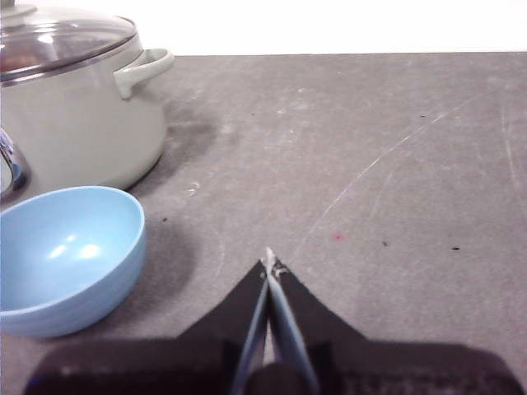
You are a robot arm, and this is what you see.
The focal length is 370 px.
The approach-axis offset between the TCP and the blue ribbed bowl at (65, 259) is 13.8 centimetres.
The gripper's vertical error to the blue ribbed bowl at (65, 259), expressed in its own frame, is 7.9 centimetres down.
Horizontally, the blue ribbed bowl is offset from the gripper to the left.
